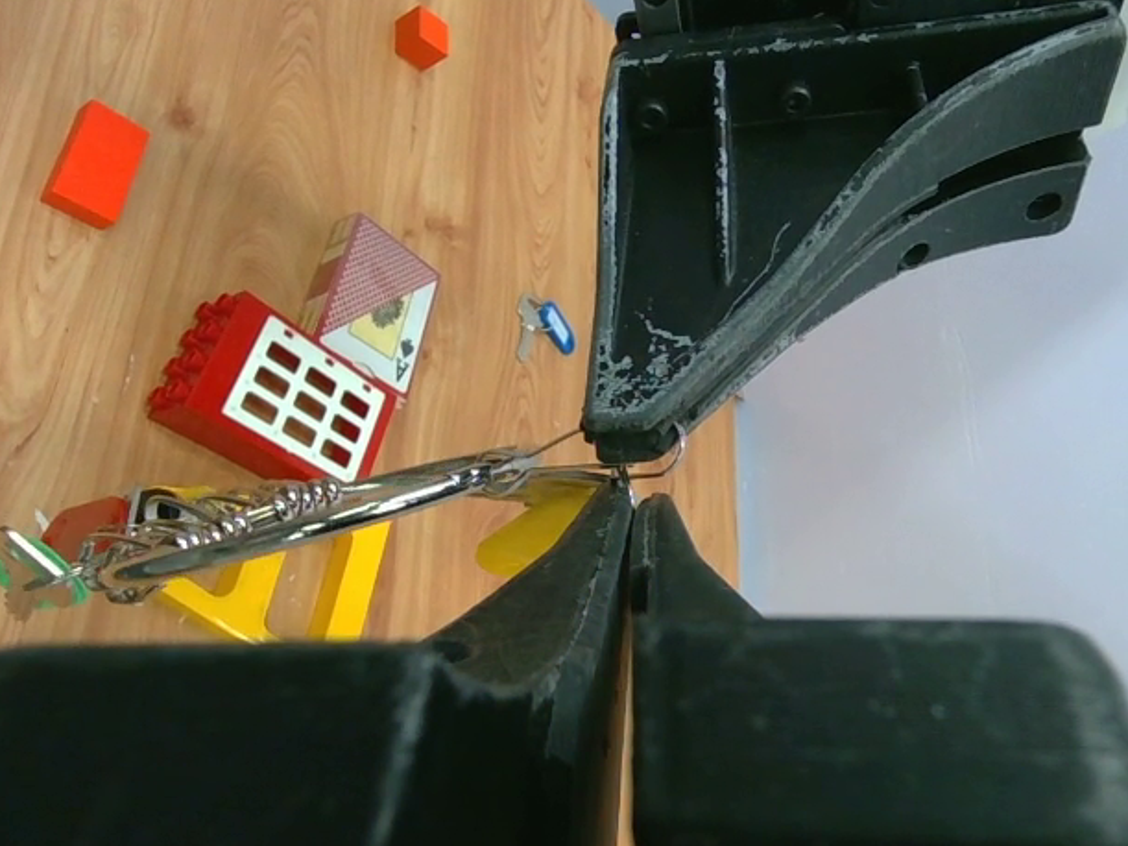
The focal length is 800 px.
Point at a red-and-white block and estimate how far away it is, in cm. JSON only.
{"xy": [263, 394], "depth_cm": 36.0}
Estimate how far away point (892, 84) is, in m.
0.156
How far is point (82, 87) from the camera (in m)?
0.347
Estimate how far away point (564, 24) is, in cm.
70.4
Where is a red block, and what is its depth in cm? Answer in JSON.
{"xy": [95, 167], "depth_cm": 33.5}
